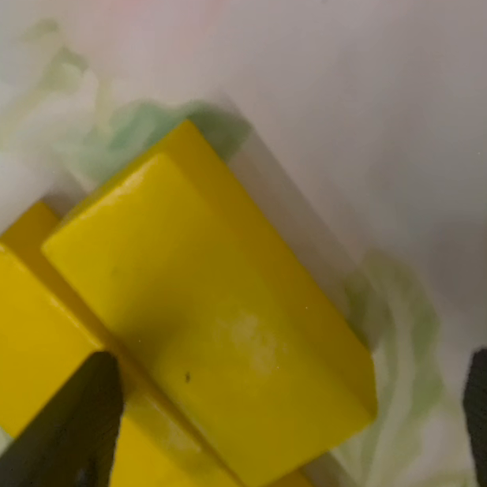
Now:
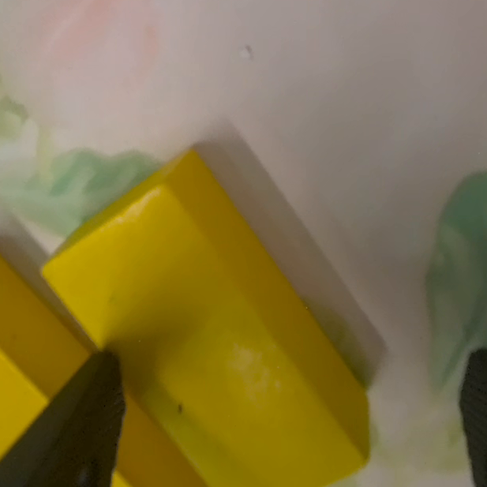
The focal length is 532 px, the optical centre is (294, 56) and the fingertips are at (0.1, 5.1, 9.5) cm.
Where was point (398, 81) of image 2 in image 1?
[475, 22]
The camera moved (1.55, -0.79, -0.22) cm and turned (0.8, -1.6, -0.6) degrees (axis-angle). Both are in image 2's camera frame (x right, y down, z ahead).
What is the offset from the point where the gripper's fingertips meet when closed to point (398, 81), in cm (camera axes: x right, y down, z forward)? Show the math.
In image 1: (475, 22)
Lens distortion: small
Without the rotation = (475, 22) rotated by (-0.8, 1.6, 0.6) degrees = (492, 31)
Disparity in x = 492 - 398 = 94 px
Pixels from centre = 492 - 294 = 198 px
Depth = (focal length * move right - pixels from centre * move ahead) / disparity = (532 * 1.55 - 198 * (-0.22)) / 94 = (824.6 - (-43.56)) / 94 = 868.16 / 94 = 9.2 cm
Right of the camera = (x - centre x) * depth / focal length = (398 - 294) * 9.2 / 532 = 1.8 cm
Down from the camera = (y - centre y) * depth / focal length = (81 - 56) * 9.2 / 532 = 0.4 cm
From the fingertips = (right, down, depth) - fingertips = (1.8, 0.4, 9.2) - (0.1, 5.1, 9.5) = (1.7, -4.7, -0.3) cm
Between the fingers? no
